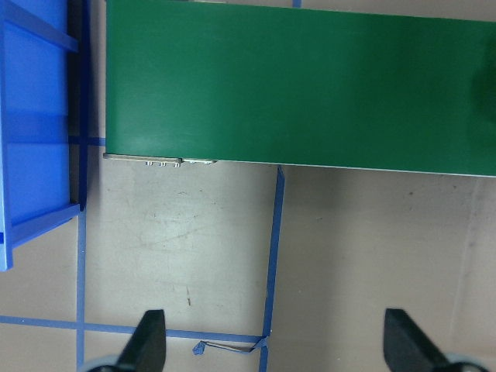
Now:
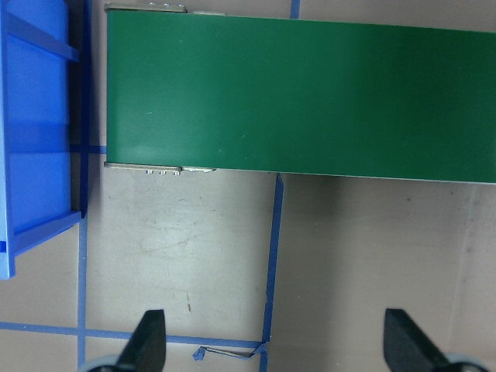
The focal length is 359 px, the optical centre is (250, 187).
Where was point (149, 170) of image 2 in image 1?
[148, 162]
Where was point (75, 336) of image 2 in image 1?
[74, 330]
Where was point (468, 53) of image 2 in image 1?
[473, 44]
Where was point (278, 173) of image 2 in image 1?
[279, 166]
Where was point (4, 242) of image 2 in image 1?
[2, 234]
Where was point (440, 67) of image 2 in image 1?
[445, 58]
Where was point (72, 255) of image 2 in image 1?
[71, 248]
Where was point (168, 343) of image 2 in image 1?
[168, 339]
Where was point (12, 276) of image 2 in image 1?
[9, 268]
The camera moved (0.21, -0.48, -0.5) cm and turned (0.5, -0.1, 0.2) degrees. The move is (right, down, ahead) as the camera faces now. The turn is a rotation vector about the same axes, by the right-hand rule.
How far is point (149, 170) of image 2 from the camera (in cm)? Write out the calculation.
Match in image 1: (148, 162)
Lens distortion: small
Corrected for the turn = (148, 162) rotated by (-0.5, 0.1, -0.2) degrees = (149, 166)
Disparity in y = 166 - 170 = -4 px, too small to triangulate
Depth by eye ~ 36.8 cm
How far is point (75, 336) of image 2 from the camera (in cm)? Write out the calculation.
Match in image 1: (74, 330)
Lens distortion: small
Corrected for the turn = (74, 330) rotated by (-0.5, 0.1, -0.2) degrees = (75, 334)
Disparity in y = 334 - 336 = -2 px, too small to triangulate
Depth by eye ~ 46.6 cm
